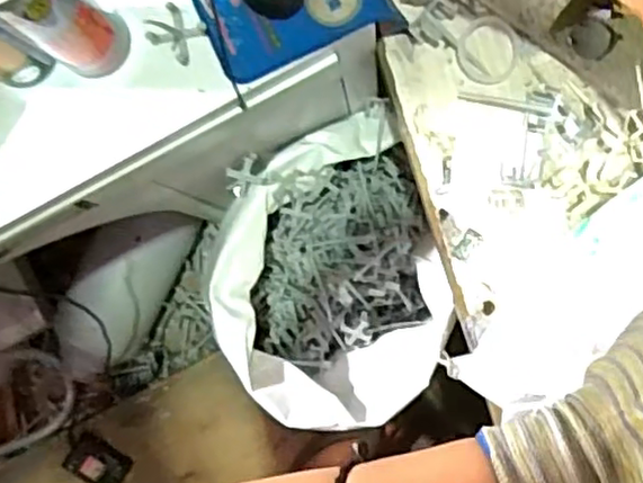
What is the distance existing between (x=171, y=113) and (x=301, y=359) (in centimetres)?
46.6

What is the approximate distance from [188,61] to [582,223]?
39.7cm

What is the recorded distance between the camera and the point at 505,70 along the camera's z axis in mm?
722

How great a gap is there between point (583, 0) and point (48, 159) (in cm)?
53.1

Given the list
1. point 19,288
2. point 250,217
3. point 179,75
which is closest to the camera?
point 179,75

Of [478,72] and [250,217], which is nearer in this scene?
[478,72]

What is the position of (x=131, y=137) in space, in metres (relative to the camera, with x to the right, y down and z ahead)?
(-0.179, -0.098, 0.698)

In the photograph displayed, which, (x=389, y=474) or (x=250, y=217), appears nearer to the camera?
(x=389, y=474)

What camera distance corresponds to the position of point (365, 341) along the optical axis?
3.416 ft

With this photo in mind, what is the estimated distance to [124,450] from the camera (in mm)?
1395

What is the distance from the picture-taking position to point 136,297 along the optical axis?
53.79 inches

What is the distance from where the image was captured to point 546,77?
718mm

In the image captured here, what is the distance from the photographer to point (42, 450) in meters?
1.51

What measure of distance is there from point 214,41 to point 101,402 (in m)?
1.01

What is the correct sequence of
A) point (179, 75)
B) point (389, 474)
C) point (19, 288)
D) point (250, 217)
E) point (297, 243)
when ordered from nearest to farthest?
point (389, 474), point (179, 75), point (250, 217), point (297, 243), point (19, 288)

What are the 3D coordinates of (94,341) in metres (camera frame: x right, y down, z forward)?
(-0.418, 0.185, 1.373)

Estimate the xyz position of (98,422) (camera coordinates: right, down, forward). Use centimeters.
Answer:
(-42.2, 34.4, 141.2)

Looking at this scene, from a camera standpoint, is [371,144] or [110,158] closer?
[110,158]

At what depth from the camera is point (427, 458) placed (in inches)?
11.72

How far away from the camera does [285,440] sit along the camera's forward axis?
1.36m

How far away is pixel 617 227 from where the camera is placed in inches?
23.65

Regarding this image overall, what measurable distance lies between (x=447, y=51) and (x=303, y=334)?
0.49m

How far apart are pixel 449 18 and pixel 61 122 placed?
0.39m
